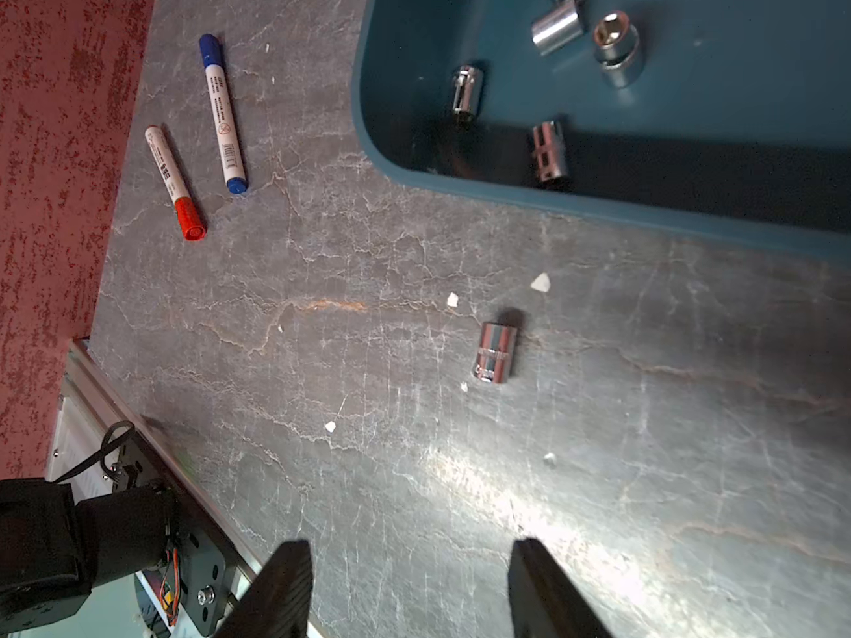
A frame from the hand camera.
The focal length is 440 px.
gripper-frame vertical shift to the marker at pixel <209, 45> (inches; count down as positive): -5
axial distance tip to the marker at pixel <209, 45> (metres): 0.37
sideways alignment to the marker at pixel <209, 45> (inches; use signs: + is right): -7
